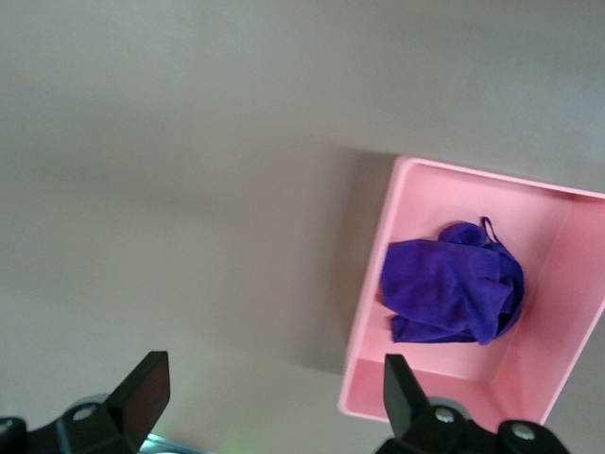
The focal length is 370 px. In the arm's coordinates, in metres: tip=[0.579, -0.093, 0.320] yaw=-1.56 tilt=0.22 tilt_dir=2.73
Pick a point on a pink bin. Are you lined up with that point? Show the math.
Pink bin: at (551, 226)
Going straight down, the gripper lands at: (315, 197)
Offset right in the image ≈ 0.298 m
Offset up in the image ≈ -0.034 m
Image right, in the arm's axes = (cos(yaw), sin(yaw)) = (cos(-1.56), sin(-1.56)) = (0.011, -1.000)
Image up, in the arm's axes = (-sin(yaw), cos(yaw)) = (1.000, 0.011)
Move = offset right * image right + offset up * image up = 0.298 * (0.011, -1.000) + (-0.034) * (1.000, 0.011) = (-0.031, -0.298) m
Target = tip + move = (0.579, -0.093) + (-0.031, -0.298) = (0.548, -0.391) m
Distance to move = sqrt((-0.031)^2 + (-0.298)^2) = 0.300 m
Lined up (within 0.02 m)? 0.300 >= 0.02, so no
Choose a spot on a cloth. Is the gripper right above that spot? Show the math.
Cloth: at (455, 288)
Going straight down, the gripper lands at: (315, 197)
Offset right in the image ≈ 0.177 m
Offset up in the image ≈ -0.107 m
Image right, in the arm's axes = (cos(yaw), sin(yaw)) = (cos(-1.56), sin(-1.56)) = (0.011, -1.000)
Image up, in the arm's axes = (-sin(yaw), cos(yaw)) = (1.000, 0.011)
Move = offset right * image right + offset up * image up = 0.177 * (0.011, -1.000) + (-0.107) * (1.000, 0.011) = (-0.105, -0.178) m
Target = tip + move = (0.579, -0.093) + (-0.105, -0.178) = (0.474, -0.271) m
Distance to move = sqrt((-0.105)^2 + (-0.178)^2) = 0.207 m
Lined up (within 0.02 m)? 0.207 >= 0.02, so no
